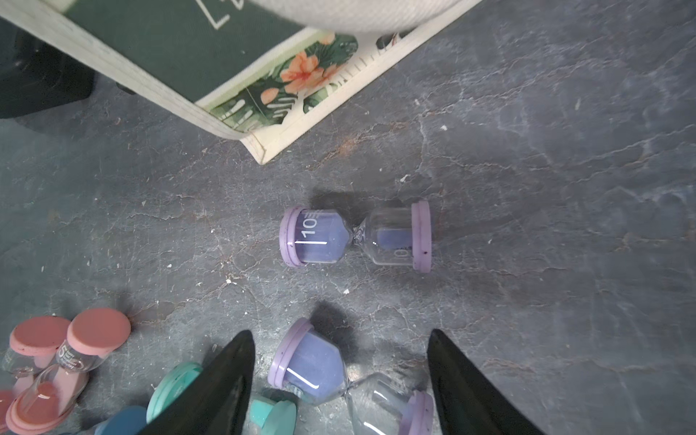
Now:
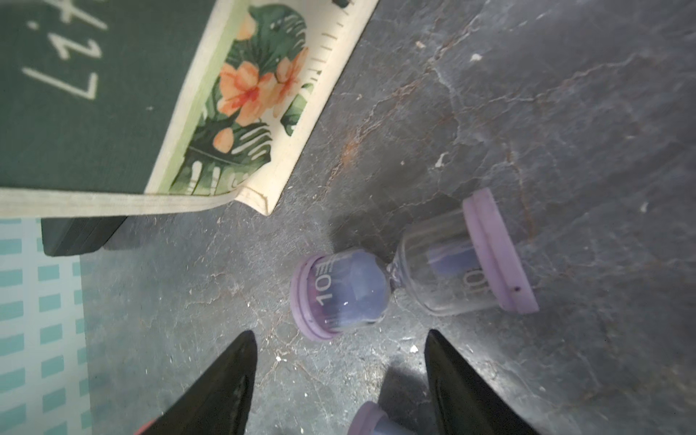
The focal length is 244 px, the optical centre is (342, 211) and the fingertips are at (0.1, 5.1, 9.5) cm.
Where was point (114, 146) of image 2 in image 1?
[204, 62]
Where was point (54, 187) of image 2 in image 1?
[145, 68]
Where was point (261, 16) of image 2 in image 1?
[339, 37]
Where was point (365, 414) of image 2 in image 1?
[299, 326]
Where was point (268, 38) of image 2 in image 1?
[335, 49]
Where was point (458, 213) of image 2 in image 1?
[408, 210]
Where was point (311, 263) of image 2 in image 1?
[299, 210]
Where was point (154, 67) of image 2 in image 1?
[264, 32]
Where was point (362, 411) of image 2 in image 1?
[296, 325]
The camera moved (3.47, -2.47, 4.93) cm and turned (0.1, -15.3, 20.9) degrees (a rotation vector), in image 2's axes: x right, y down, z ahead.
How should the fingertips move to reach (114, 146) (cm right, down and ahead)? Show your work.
Same point in image 1: (204, 62)
Lens distortion: small
Corrected for the turn = (204, 62) rotated by (-0.1, 15.3, -20.9) degrees = (242, 122)
Shift in x = 242 − 114 = 128 px
Pixels from centre = 242 − 342 = -100 px
Depth = (focal length × move right − pixels from centre × move ahead) ÷ shift = (244 × 3.47 − (-100) × 4.93) ÷ 128 = (846.68 − (-493)) ÷ 128 = 1339.68 ÷ 128 = 10.5 cm
Right of the camera ≈ -9.9 cm
Down from the camera ≈ -2.6 cm
Offset = (right, down, depth) − fingertips = (-9.9, -2.6, 10.5) − (0.1, 5.1, 9.5) = (-10.0, -7.7, 1.0) cm
Between the fingers? no
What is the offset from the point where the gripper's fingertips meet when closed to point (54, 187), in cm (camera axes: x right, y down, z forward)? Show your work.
Same point in image 1: (145, 68)
Lens distortion: small
Corrected for the turn = (145, 68) rotated by (-0.1, 15.3, -20.9) degrees = (205, 148)
Shift in x = 205 − 54 = 151 px
Pixels from centre = 205 − 342 = -137 px
Depth = (focal length × move right − pixels from centre × move ahead) ÷ shift = (244 × 3.47 − (-137) × 4.93) ÷ 151 = (846.68 − (-675.41)) ÷ 151 = 1522.09 ÷ 151 = 10.1 cm
Right of the camera = (x − centre x) × depth ÷ focal length = (54 − 342) × 10.1 ÷ 244 = -11.9 cm
Down from the camera = (y − centre y) × depth ÷ focal length = (187 − 211) × 10.1 ÷ 244 = -1.0 cm
Offset = (right, down, depth) − fingertips = (-11.9, -1.0, 10.1) − (0.1, 5.1, 9.5) = (-12.0, -6.1, 0.6) cm
Between the fingers? no
